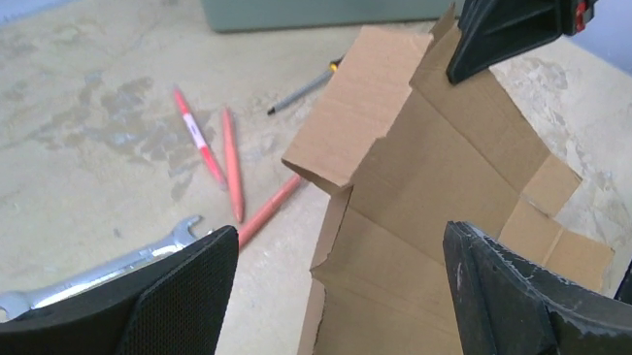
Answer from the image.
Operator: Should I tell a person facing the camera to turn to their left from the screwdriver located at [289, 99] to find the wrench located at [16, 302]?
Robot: no
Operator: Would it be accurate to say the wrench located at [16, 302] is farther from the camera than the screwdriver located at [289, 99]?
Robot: no
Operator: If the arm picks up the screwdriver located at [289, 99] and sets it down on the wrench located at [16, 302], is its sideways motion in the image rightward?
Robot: no
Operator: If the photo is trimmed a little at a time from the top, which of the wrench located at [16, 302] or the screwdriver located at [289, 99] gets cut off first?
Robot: the screwdriver
